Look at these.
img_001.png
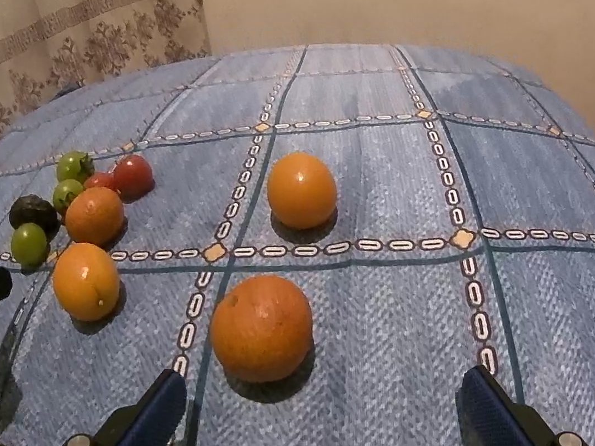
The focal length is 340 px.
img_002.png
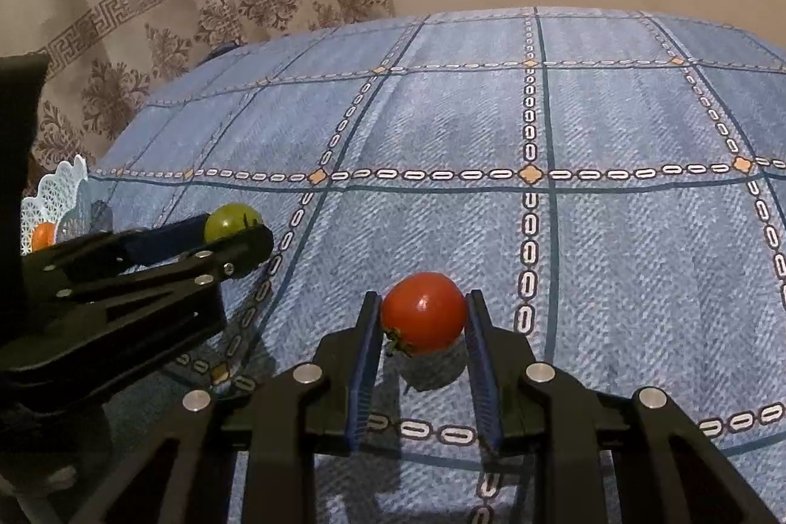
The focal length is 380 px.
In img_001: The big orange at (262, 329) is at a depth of 0.108m.
